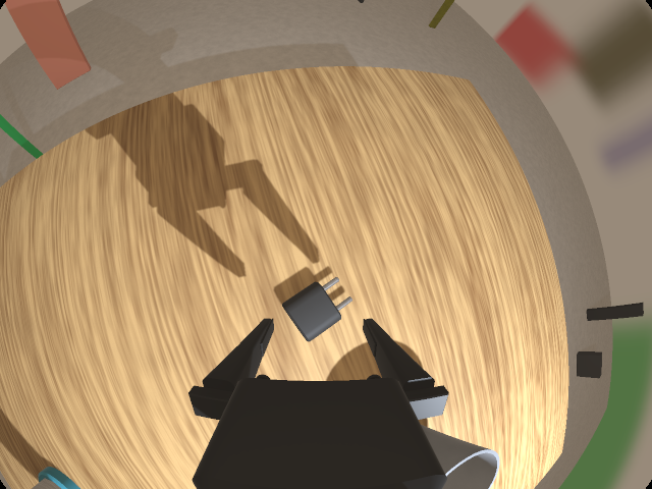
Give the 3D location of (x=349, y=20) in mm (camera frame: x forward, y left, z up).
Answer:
(1622, -217, 2026)

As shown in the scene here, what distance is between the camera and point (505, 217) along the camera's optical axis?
27.5 centimetres

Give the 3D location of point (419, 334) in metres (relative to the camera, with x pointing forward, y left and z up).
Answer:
(0.211, -0.087, -0.084)

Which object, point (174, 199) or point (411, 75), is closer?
point (174, 199)

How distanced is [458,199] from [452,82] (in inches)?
9.30

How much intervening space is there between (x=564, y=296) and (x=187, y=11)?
4344 millimetres

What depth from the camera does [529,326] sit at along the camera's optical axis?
0.826 feet

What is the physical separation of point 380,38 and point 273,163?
2.310 m

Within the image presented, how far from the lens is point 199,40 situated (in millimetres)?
1227

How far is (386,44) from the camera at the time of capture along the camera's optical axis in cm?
163.0

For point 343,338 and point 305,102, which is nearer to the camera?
point 343,338

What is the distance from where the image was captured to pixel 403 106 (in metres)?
0.270

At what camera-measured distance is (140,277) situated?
16.6 centimetres

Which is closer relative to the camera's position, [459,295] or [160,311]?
[160,311]

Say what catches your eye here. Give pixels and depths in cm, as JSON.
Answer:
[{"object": "plug", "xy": [314, 310], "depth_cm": 17.8}, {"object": "cup", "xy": [457, 454], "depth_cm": 11.2}]

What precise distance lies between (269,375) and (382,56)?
2.169m

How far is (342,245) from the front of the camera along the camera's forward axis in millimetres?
212

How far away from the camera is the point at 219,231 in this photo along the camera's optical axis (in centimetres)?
19.0
